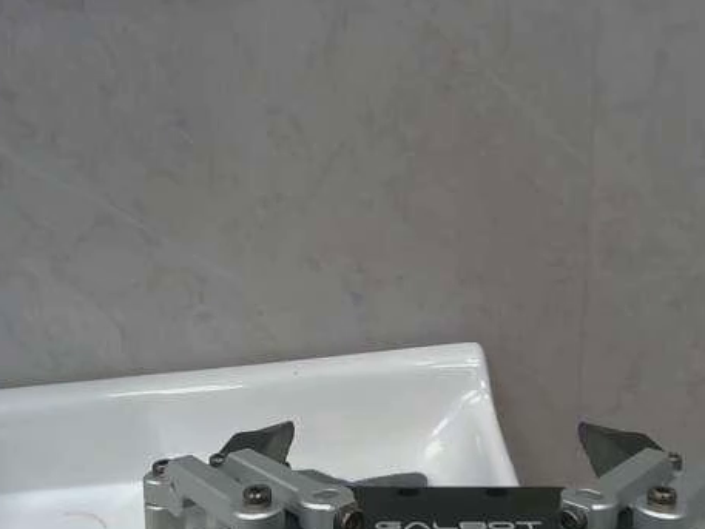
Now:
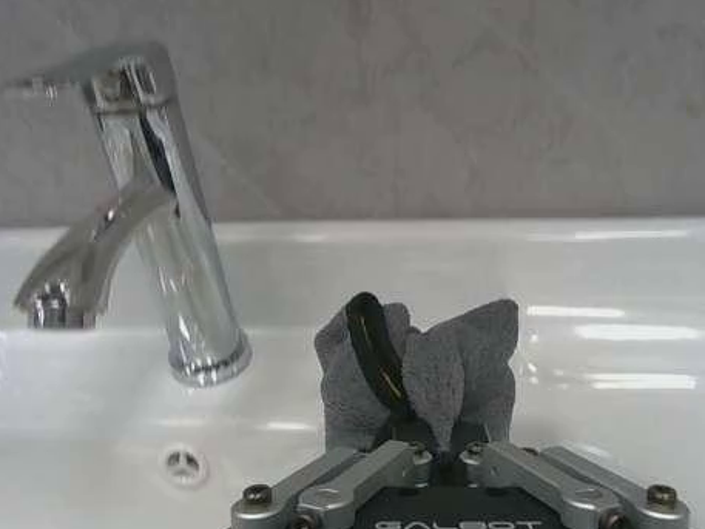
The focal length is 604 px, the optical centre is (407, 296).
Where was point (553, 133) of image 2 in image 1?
[190, 292]
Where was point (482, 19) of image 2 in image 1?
[92, 200]
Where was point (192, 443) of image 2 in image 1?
out of view
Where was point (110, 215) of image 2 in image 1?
out of view
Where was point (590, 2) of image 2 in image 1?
[189, 180]
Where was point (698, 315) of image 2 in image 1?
[350, 448]
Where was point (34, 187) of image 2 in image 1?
out of view
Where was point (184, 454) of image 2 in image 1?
out of view
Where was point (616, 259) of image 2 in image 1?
[266, 404]
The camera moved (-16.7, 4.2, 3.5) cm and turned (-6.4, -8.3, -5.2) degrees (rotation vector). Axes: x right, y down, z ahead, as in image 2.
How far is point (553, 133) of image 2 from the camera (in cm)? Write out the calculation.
Same point in image 1: (190, 292)
Lens distortion: small
With the camera's turn undone = (190, 292) rotated by (6.4, 8.3, 5.2) degrees = (287, 210)
Disparity in x = 287 - 553 = -266 px
Pixels from centre = 287 - 407 = -120 px
Depth = (focal length * move right - pixels from centre * move ahead) / disparity = (604 * (-16.7) - (-120) * 3.5) / (-266) = (-10086.8 - (-420)) / (-266) = -9666.8 / (-266) = 36.3 cm
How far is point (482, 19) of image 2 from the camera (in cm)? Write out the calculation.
Same point in image 1: (92, 200)
Lens distortion: small
With the camera's turn undone = (92, 200) rotated by (6.4, 8.3, 5.2) degrees = (202, 114)
Disparity in x = 202 - 482 = -280 px
Pixels from centre = 202 - 407 = -205 px
Depth = (focal length * move right - pixels from centre * move ahead) / disparity = (604 * (-16.7) - (-205) * 3.5) / (-280) = (-10086.8 - (-717.5)) / (-280) = -9369.3 / (-280) = 33.5 cm
